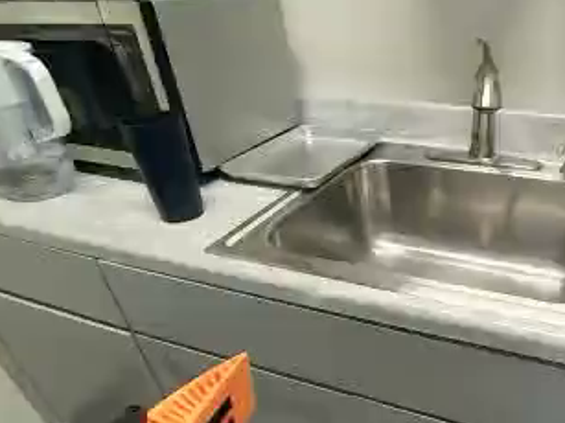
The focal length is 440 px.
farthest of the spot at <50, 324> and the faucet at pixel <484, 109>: The spot at <50, 324>
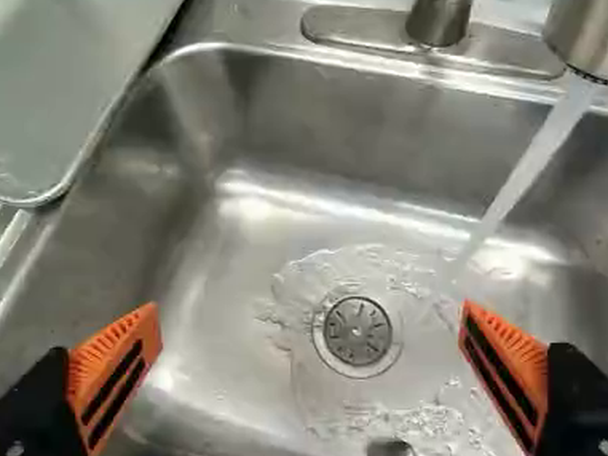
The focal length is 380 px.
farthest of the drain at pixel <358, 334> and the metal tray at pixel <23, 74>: The drain
